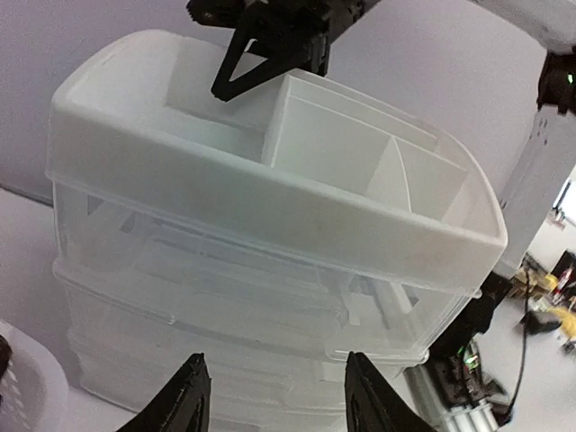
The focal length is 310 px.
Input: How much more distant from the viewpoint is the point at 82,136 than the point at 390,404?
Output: 3.6 cm
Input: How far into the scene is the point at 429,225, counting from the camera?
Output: 11.8 cm
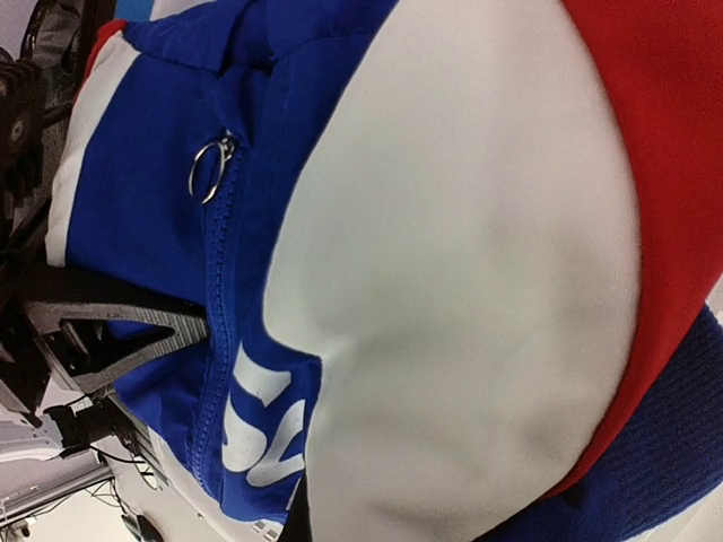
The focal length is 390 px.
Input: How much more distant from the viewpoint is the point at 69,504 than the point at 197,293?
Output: 50.0 cm
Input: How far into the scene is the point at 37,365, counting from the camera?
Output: 12.8 cm
